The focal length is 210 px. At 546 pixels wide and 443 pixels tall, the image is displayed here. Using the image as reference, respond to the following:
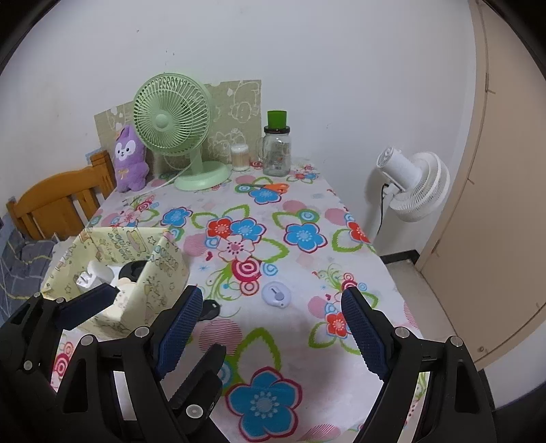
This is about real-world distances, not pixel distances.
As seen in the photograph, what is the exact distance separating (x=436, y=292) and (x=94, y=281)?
5.225ft

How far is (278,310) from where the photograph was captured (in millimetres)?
275

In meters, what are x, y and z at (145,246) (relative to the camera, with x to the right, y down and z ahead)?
(-0.188, 0.020, 0.273)

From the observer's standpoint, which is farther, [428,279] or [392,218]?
[428,279]

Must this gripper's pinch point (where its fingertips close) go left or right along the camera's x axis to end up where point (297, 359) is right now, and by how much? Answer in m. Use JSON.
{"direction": "right", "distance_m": 0.030}

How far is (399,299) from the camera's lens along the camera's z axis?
27.5 cm

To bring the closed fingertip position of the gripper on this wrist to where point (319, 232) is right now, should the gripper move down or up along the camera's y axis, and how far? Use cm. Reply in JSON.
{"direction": "up", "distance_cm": 3.8}

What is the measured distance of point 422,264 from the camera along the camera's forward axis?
1.143 metres

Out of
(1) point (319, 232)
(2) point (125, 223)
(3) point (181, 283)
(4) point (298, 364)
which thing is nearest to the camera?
(4) point (298, 364)

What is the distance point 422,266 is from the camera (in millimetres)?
1142

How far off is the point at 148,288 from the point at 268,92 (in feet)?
2.042

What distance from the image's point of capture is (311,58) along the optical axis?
479 mm

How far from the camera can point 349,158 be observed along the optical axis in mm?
731

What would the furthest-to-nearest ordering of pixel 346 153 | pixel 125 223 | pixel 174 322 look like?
pixel 346 153
pixel 125 223
pixel 174 322

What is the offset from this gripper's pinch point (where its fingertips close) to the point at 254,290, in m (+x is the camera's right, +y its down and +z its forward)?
(-0.026, 0.048, 0.173)

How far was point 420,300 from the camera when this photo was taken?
1025 mm

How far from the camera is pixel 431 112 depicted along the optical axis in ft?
1.952

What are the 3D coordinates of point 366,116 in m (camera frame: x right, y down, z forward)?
(0.345, -0.425, 0.621)

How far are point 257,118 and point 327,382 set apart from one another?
688 mm

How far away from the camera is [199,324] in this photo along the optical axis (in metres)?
0.257

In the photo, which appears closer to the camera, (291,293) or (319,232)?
(291,293)

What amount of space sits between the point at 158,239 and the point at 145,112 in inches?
12.93

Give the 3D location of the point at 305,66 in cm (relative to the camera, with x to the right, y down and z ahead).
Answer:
(10.8, -52.2, 49.6)

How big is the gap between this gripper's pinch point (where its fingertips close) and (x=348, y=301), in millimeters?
48

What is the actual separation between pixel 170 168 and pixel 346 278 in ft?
2.155

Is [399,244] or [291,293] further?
[399,244]

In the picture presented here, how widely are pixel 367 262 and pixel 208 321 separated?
0.273 m
